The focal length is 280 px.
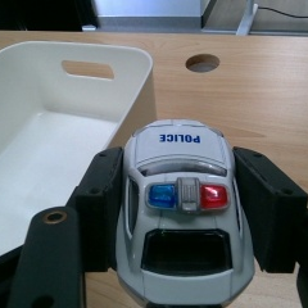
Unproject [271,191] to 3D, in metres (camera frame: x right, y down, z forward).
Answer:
(0.030, 0.010, 0.072)

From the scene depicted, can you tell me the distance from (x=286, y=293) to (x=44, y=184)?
245 millimetres

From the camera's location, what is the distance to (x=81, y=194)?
2.81 inches

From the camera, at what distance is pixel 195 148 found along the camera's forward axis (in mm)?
88

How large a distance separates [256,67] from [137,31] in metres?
1.70

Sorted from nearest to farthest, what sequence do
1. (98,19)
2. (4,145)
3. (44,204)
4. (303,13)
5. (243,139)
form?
1. (44,204)
2. (243,139)
3. (4,145)
4. (303,13)
5. (98,19)

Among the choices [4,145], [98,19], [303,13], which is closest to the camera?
[4,145]

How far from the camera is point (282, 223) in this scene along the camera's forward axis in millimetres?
72

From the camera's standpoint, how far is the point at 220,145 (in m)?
0.09

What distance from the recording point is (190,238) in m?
0.07

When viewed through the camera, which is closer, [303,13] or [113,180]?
[113,180]

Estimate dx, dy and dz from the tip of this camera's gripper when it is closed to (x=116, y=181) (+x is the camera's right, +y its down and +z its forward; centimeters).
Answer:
(-2.0, 0.2, -3.1)

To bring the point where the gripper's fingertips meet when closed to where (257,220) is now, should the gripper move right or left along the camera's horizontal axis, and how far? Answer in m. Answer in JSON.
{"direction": "right", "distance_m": 0.021}

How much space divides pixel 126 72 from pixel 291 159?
7.52 inches

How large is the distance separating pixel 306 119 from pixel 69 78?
276 mm

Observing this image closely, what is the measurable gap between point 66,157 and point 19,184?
5.7cm

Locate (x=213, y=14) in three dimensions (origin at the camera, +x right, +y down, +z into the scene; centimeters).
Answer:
(39.8, -92.8, 185.0)

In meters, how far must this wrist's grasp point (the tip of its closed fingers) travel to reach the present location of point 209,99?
0.26

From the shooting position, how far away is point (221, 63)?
401mm

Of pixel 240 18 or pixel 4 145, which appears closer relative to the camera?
pixel 4 145

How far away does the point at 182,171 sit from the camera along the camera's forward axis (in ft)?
0.28

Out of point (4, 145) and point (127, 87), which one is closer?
point (127, 87)

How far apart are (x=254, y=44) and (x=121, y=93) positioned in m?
0.23

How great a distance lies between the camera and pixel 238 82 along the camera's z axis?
0.37m

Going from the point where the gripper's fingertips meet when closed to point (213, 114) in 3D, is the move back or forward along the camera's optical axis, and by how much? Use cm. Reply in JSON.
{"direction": "forward", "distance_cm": 22.1}

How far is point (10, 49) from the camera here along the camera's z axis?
1.056 feet

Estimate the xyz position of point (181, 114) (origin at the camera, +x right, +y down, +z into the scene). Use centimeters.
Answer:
(3.4, -4.8, 34.2)
